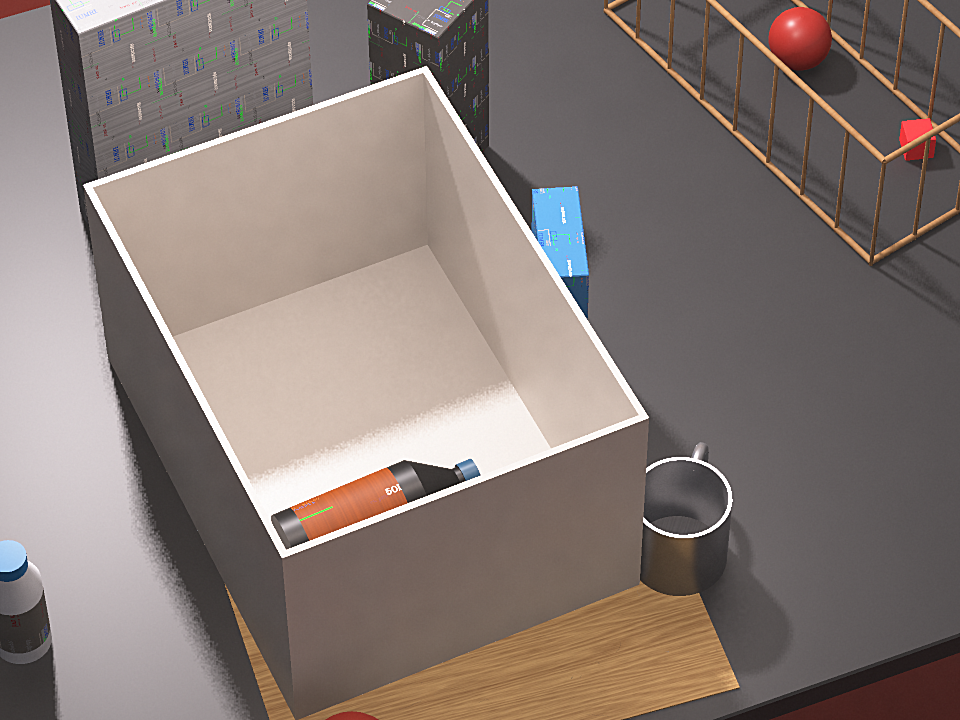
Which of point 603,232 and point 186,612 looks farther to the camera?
point 603,232

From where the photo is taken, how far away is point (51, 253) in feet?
9.844

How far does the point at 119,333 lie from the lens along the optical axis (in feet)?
9.302

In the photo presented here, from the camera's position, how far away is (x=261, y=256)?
9.549ft

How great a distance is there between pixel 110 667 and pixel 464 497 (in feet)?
1.151

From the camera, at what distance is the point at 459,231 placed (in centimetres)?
289.2

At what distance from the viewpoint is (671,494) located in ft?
9.166

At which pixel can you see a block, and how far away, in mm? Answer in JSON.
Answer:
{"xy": [912, 134], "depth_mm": 3048}

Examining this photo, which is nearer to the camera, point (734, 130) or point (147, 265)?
point (147, 265)

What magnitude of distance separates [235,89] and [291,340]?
21.7 cm

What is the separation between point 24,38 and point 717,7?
2.105 feet

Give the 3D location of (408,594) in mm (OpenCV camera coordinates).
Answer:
(-54, 178, 2641)

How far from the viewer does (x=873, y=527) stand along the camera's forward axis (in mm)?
2817

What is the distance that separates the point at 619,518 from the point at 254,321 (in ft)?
1.383

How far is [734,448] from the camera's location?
9.407 ft

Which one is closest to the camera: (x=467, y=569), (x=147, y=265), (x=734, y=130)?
(x=467, y=569)

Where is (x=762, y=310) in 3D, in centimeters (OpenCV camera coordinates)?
(24.1, -4.2, 295.8)

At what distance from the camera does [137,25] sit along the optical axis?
2.806 meters
